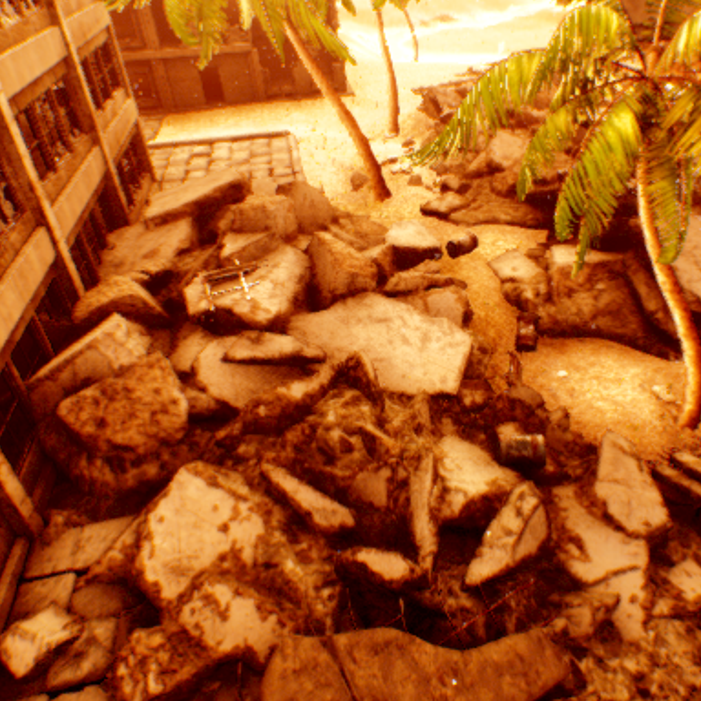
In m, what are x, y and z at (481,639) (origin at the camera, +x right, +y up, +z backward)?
(1.81, -3.85, -8.17)

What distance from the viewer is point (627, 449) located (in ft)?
32.0

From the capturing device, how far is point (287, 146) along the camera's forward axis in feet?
83.0

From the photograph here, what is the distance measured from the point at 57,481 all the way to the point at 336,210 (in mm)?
11524

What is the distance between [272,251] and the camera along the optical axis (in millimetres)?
14373

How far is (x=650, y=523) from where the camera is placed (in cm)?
917

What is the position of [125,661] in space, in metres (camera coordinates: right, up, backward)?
(-2.90, -4.05, -8.62)

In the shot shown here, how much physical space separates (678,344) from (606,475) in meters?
5.12

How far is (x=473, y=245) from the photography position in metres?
16.5

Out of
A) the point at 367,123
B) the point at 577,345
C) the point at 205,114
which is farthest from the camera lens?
the point at 205,114

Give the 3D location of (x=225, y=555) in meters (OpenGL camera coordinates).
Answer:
(-1.76, -2.94, -9.20)

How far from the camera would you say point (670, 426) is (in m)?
11.4

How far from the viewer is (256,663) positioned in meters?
8.49

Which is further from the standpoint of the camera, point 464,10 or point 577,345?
point 464,10

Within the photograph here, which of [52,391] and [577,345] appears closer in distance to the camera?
[52,391]

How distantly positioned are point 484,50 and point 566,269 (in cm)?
4764

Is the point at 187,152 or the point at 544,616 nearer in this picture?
the point at 544,616

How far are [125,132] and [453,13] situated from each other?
60182 mm

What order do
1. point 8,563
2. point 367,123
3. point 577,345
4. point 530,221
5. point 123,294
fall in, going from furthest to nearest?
point 367,123, point 530,221, point 577,345, point 123,294, point 8,563

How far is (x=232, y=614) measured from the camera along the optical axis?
8.73m

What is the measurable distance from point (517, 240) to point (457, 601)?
11.8 m

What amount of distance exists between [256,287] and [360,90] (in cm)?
2622

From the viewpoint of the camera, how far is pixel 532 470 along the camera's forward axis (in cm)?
1045
